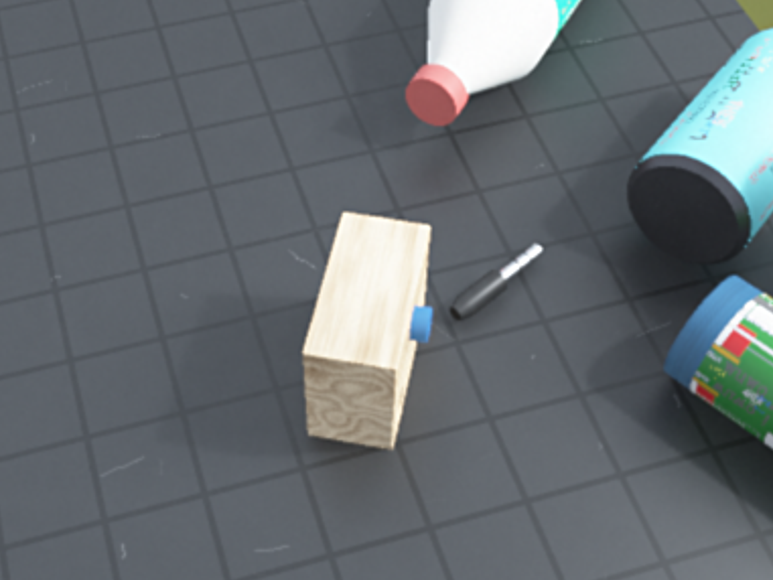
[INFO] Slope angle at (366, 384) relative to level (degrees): 90°
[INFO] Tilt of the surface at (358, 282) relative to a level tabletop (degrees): 0°
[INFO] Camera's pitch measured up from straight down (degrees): 39°
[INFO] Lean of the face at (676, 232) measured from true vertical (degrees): 0°
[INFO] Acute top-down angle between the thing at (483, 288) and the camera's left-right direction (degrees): 44°
